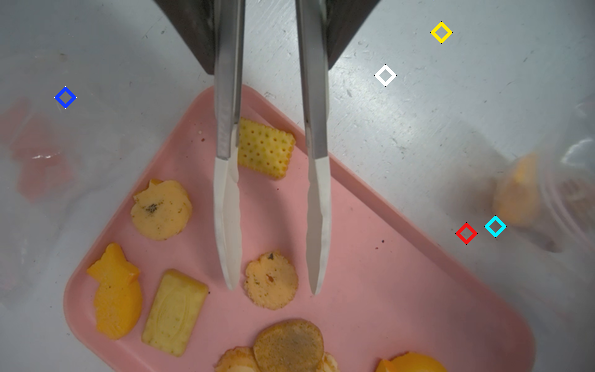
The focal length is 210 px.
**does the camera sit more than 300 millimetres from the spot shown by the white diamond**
no

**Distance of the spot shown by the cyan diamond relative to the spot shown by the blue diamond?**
360 millimetres

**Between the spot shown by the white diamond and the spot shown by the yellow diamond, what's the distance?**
51 millimetres

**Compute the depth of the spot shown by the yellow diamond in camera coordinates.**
158 millimetres

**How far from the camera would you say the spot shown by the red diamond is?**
164 millimetres

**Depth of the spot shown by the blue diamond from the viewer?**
171 millimetres

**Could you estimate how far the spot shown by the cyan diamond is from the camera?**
163 millimetres

